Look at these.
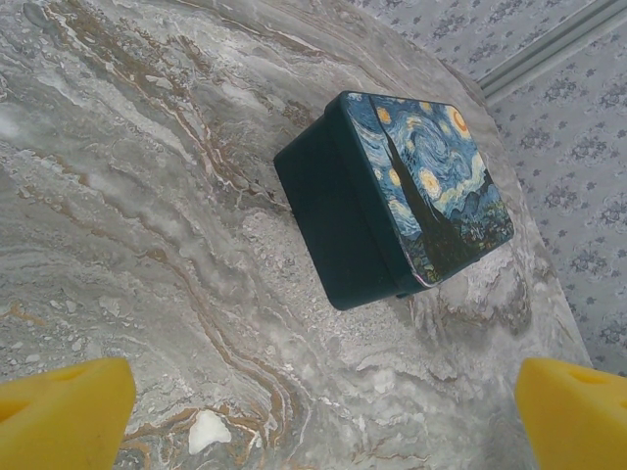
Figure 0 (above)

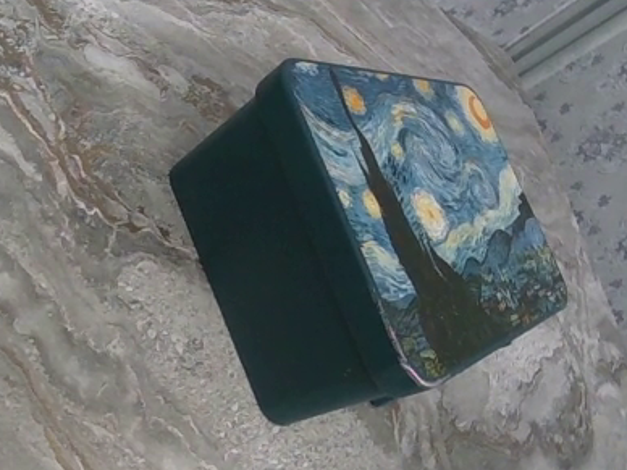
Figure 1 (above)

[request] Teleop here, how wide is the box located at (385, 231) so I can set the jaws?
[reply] 12.6 cm
